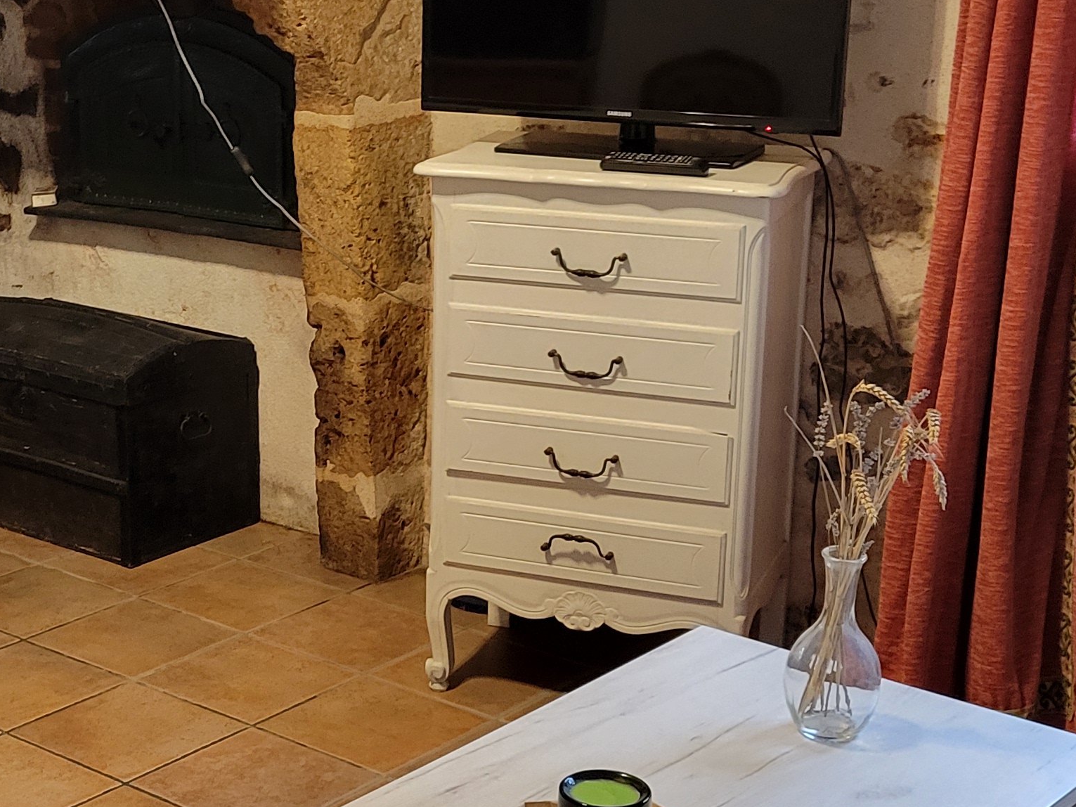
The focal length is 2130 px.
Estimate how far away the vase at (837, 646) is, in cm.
266.3
